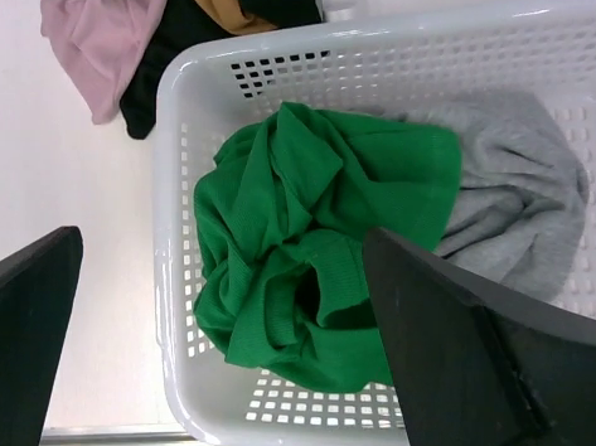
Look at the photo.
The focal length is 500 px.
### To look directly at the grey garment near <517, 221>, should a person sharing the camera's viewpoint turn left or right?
Right.

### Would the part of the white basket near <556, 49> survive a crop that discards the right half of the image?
No.

